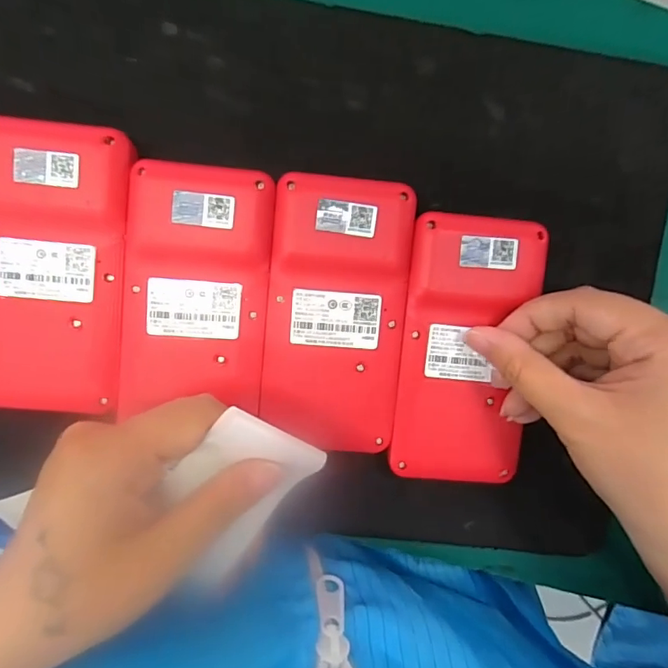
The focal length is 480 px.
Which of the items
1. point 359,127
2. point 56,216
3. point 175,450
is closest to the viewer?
point 175,450

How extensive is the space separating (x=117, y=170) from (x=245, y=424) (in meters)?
0.120

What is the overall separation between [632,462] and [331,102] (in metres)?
0.192

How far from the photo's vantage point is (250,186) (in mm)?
205

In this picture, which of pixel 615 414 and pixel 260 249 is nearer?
pixel 615 414

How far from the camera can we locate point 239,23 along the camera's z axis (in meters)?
0.215

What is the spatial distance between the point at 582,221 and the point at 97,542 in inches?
9.52

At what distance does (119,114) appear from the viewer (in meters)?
0.210

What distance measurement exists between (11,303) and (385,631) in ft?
0.648

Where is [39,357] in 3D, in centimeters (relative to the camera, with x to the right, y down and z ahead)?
(-12.7, 1.0, 20.8)

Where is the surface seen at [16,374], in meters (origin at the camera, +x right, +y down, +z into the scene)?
(-0.138, 0.017, 0.209)

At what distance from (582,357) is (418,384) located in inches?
2.81

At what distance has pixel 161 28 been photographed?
0.210 m

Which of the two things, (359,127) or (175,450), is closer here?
(175,450)

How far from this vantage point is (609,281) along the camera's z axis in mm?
240

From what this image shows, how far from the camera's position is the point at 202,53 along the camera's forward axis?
214mm

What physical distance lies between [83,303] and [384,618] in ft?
0.572

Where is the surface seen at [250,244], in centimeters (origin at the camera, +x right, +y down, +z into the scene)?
(-3.6, -3.9, 20.8)

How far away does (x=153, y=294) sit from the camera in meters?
0.209

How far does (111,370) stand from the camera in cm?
21.2

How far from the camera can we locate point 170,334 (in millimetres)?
211

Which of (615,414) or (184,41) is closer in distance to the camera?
(615,414)

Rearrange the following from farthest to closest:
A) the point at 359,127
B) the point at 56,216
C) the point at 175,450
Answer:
1. the point at 359,127
2. the point at 56,216
3. the point at 175,450
